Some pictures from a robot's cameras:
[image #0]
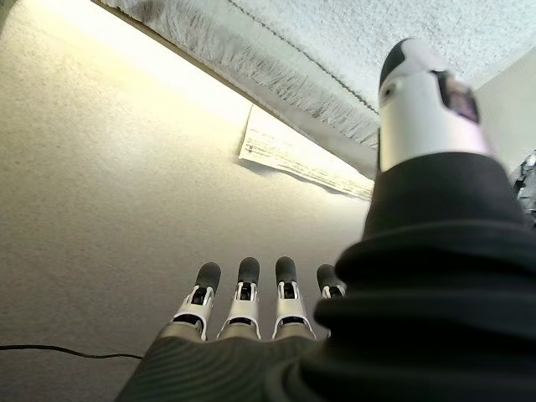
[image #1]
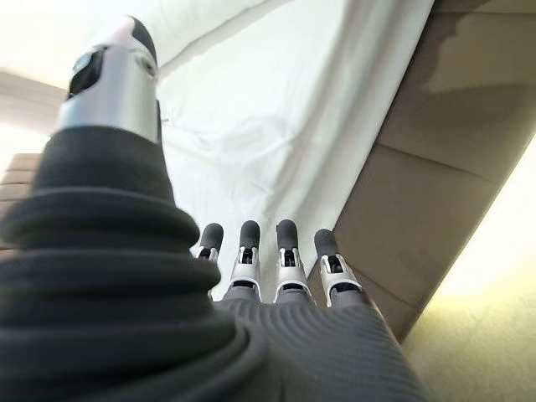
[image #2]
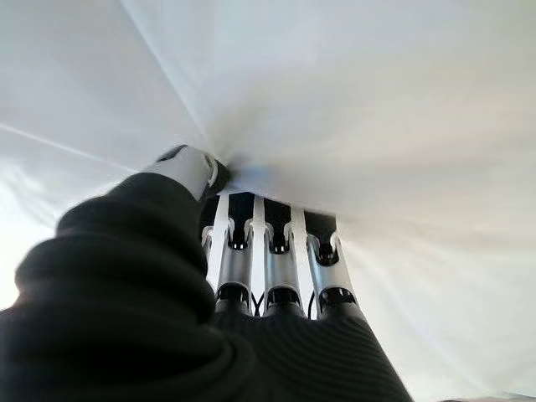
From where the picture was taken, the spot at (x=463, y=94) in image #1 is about 0.361 meters away.
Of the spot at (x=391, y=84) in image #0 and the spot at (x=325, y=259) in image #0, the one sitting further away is the spot at (x=325, y=259) in image #0.
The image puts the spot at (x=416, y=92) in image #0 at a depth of 0.068 meters.
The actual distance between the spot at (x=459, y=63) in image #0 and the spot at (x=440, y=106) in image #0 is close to 0.393 meters.
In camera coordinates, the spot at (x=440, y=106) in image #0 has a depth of 0.062 meters.
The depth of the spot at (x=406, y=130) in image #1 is 0.415 meters.
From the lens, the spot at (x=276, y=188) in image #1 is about 0.433 meters away.
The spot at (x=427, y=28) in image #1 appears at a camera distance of 0.383 meters.
